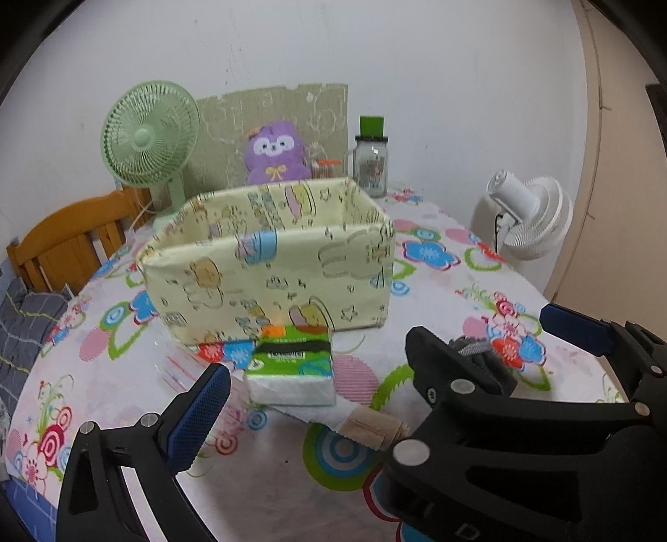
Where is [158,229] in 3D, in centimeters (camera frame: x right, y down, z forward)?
(-38.1, -9.9, 46.7)

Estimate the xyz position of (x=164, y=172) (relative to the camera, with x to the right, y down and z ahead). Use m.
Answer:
(-0.319, -0.194, 0.390)

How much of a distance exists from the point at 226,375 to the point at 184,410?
0.032m

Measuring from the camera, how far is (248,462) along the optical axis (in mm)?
122

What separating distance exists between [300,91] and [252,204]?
1.429 ft

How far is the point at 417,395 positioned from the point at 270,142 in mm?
545

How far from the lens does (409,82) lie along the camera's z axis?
0.533m

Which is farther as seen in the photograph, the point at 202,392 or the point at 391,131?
the point at 391,131

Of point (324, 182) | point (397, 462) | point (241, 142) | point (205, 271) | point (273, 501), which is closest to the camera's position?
point (397, 462)

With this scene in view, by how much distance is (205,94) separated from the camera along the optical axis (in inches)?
18.67

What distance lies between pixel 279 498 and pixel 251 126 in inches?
26.94

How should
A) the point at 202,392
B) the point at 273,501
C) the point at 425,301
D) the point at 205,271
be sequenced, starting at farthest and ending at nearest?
the point at 425,301
the point at 205,271
the point at 273,501
the point at 202,392

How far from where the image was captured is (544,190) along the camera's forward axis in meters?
0.541

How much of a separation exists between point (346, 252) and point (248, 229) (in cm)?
17.0

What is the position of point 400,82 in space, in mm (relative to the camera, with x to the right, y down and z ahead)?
(173, -502, 533)

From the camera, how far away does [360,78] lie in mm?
519

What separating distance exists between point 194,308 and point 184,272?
34 millimetres

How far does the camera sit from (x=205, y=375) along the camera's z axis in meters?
0.090

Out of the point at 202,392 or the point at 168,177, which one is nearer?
the point at 202,392

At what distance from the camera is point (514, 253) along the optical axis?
2.074 ft

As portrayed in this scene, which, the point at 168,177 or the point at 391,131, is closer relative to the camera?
the point at 168,177

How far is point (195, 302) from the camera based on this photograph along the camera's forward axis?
17.2 centimetres

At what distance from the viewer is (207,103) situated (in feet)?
1.603
